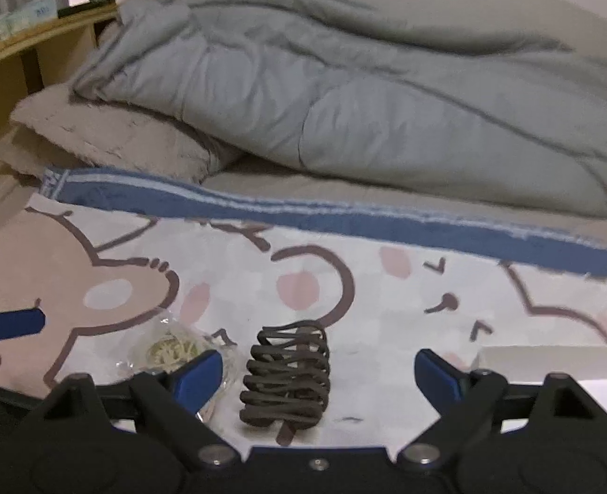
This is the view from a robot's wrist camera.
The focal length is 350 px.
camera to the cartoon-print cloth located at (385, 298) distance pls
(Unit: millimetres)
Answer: It's roughly 319 mm from the lens.
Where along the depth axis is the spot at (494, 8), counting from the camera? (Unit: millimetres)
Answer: The spot at (494, 8) sits about 686 mm away.
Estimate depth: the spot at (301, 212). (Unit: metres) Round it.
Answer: The depth is 0.45 m.
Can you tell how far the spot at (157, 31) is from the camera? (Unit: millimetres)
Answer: Depth: 440 mm.
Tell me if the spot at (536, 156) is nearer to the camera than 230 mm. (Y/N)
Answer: N.
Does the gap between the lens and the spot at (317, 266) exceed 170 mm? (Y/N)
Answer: Y.
